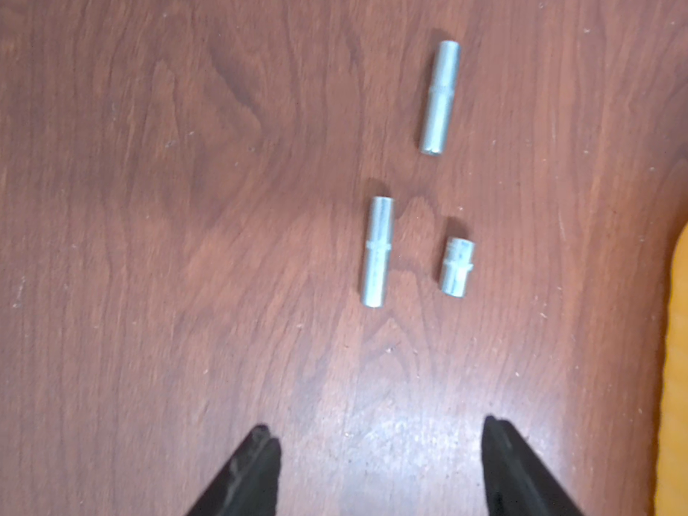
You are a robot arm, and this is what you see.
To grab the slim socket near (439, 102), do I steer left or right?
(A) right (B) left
(A)
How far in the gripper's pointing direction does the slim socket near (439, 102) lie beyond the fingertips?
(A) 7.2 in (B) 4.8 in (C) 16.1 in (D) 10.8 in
(B)
